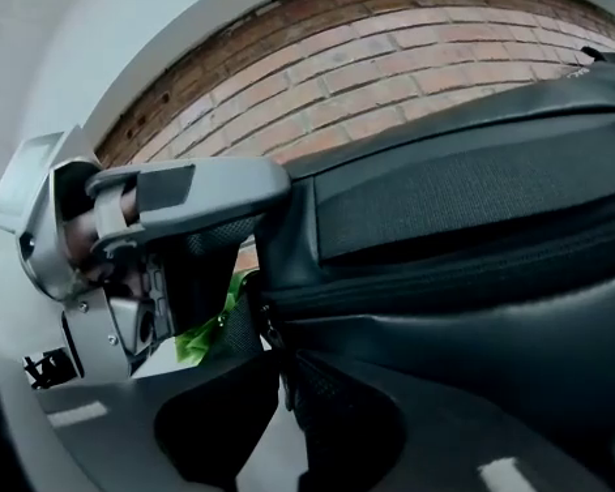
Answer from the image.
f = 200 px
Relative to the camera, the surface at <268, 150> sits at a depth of 39.8 centimeters.
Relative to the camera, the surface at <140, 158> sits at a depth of 46.5 centimeters.
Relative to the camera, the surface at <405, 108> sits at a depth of 32.9 centimeters.
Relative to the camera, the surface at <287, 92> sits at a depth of 36.1 centimeters.
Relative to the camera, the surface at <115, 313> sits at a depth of 8.6 centimeters.
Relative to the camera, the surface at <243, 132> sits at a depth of 39.8 centimeters.
